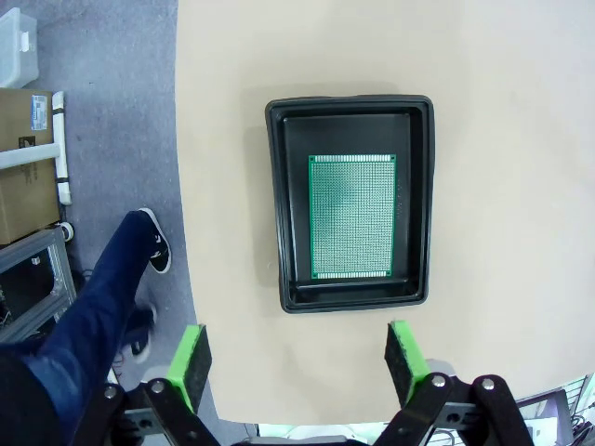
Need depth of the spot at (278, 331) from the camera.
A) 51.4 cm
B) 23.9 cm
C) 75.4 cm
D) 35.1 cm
D) 35.1 cm

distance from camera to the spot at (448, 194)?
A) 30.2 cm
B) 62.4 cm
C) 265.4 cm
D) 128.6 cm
A) 30.2 cm

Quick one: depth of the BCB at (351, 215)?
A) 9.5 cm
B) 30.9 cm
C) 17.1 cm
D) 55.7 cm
B) 30.9 cm

